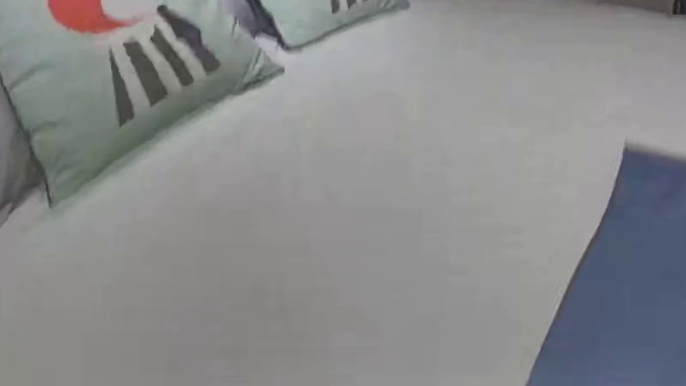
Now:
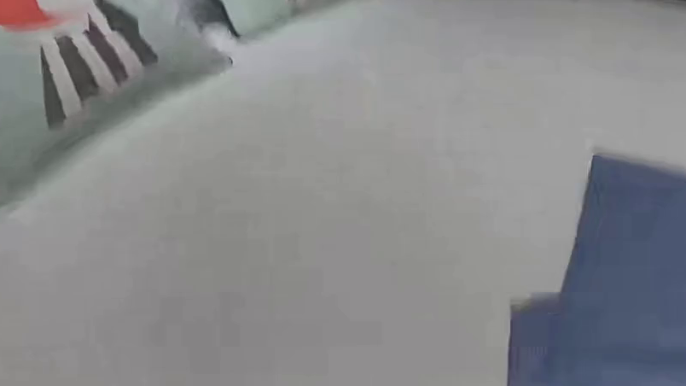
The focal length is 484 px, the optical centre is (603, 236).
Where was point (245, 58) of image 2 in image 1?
[295, 68]
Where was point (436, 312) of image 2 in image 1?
[494, 274]
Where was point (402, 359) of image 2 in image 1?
[468, 308]
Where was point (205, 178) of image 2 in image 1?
[277, 170]
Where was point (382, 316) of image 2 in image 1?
[450, 277]
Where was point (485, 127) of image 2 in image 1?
[524, 131]
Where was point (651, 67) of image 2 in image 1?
[669, 79]
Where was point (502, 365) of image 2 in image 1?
[549, 313]
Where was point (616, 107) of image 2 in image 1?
[638, 115]
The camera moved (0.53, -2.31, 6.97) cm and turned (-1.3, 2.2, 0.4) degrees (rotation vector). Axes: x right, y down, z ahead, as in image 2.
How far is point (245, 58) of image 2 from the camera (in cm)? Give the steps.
In image 1: (295, 68)
Lens distortion: too large to triangulate
Depth ≈ 57.1 cm
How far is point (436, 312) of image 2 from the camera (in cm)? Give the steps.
In image 1: (494, 274)
Lens distortion: too large to triangulate
Depth ≈ 26.1 cm
